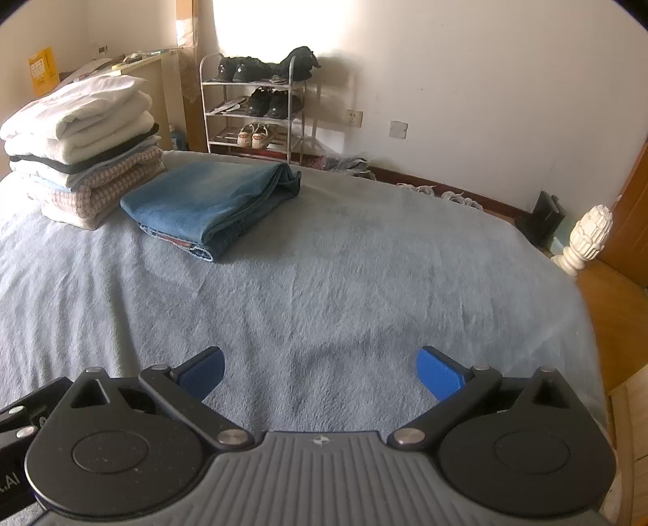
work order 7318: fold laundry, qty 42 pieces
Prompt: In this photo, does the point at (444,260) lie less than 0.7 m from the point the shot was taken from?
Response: Yes

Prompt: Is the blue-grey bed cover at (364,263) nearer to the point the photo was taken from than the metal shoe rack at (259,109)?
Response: Yes

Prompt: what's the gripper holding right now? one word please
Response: nothing

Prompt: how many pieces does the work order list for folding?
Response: it lists 42 pieces.

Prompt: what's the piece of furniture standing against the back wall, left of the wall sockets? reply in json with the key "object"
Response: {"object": "shoe rack"}

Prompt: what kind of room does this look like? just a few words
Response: a bedroom

